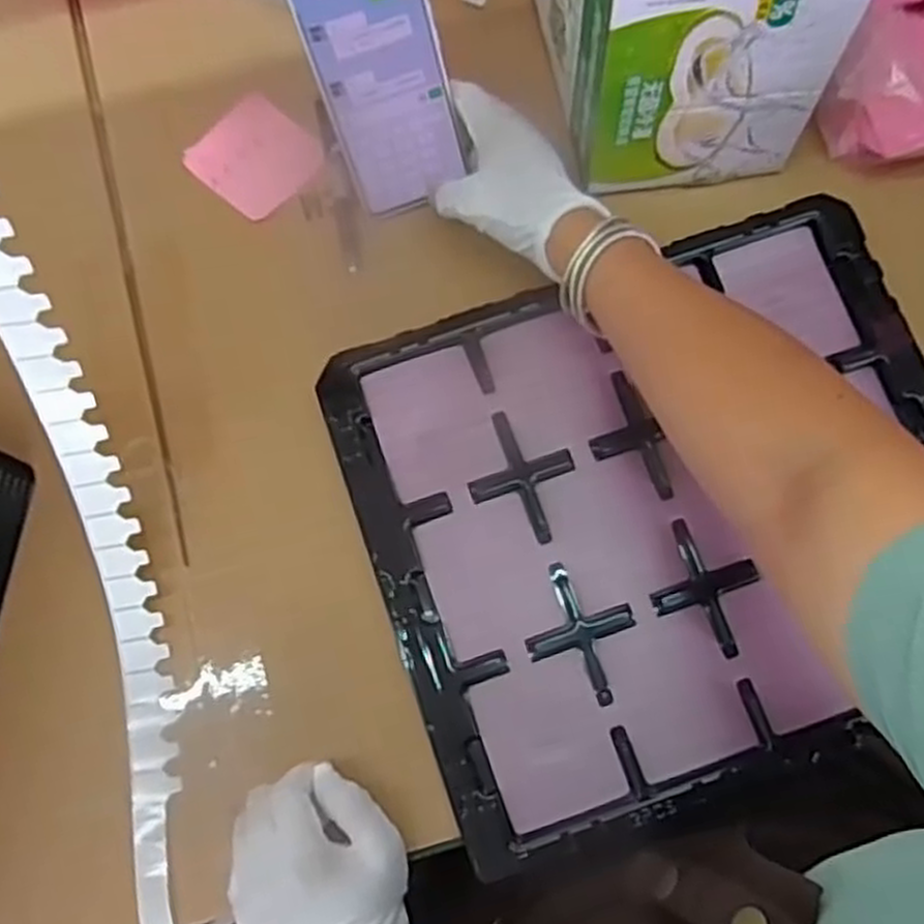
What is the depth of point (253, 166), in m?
0.577
